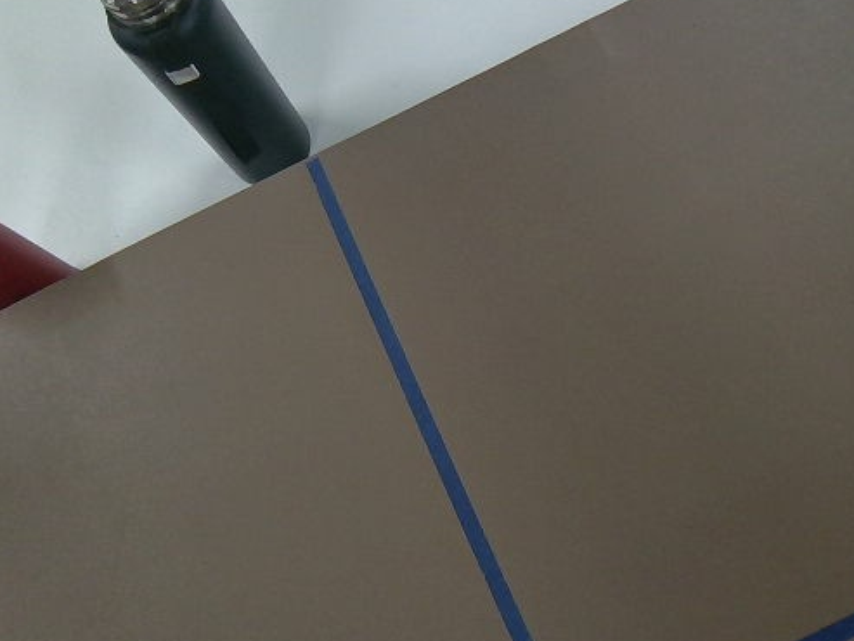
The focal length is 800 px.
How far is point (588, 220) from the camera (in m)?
0.501
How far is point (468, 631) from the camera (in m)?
0.442
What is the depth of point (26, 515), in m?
0.503
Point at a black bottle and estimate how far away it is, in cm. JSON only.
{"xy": [170, 21], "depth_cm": 48.7}
